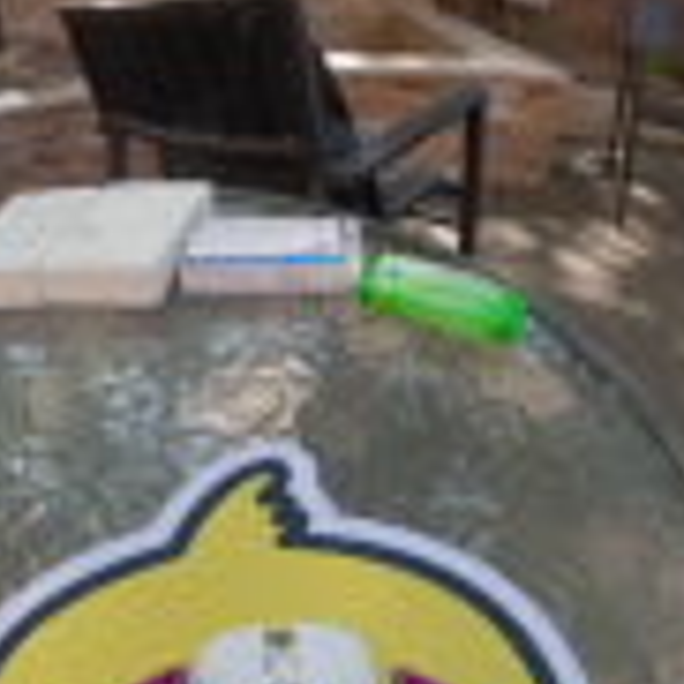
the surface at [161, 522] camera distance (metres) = 0.24
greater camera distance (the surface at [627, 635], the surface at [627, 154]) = surface at [627, 154]
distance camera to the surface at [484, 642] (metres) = 0.20
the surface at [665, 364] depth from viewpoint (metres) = 1.54
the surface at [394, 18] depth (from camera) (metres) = 3.60
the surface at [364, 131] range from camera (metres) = 2.20
